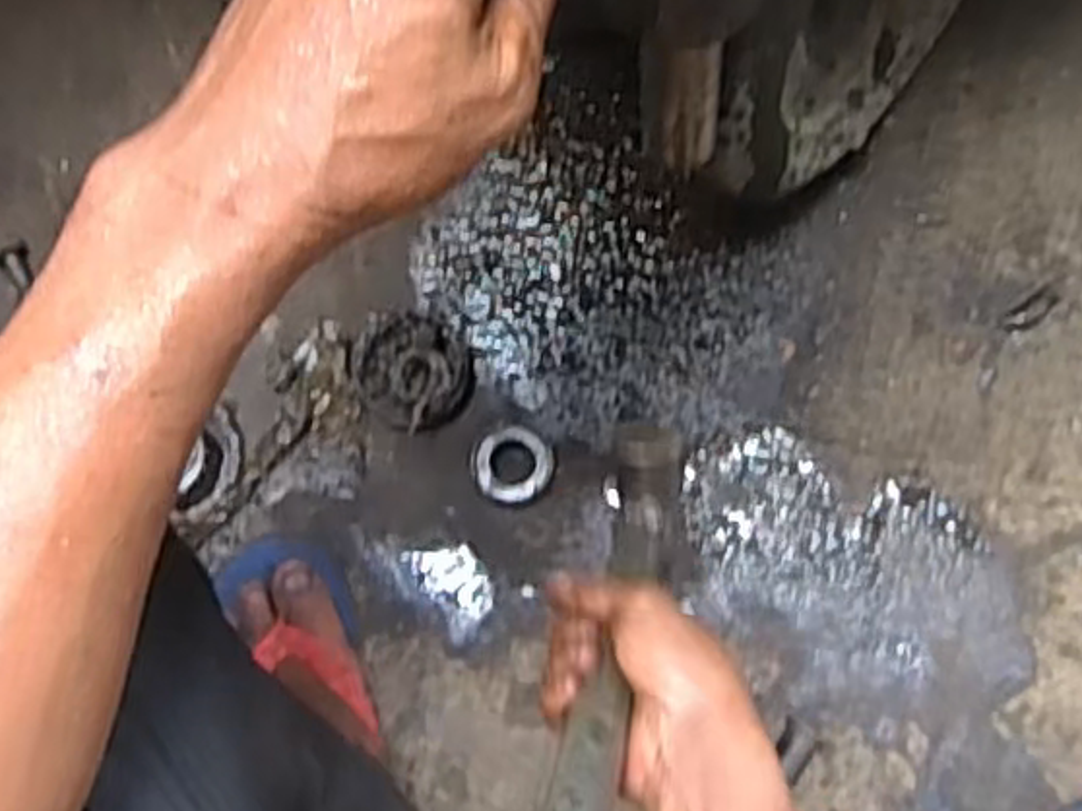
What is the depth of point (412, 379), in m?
0.777
